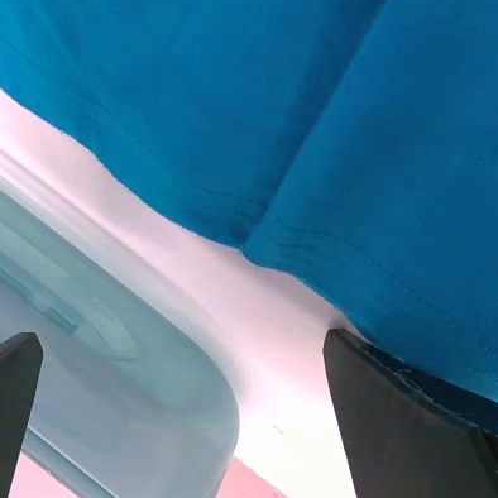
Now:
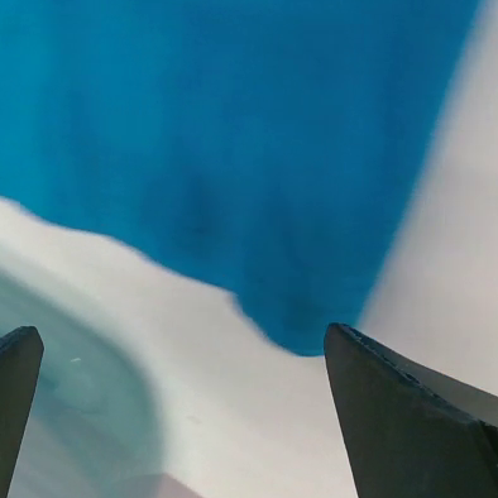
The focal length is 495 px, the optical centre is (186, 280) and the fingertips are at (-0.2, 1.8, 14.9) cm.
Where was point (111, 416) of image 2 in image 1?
[155, 370]
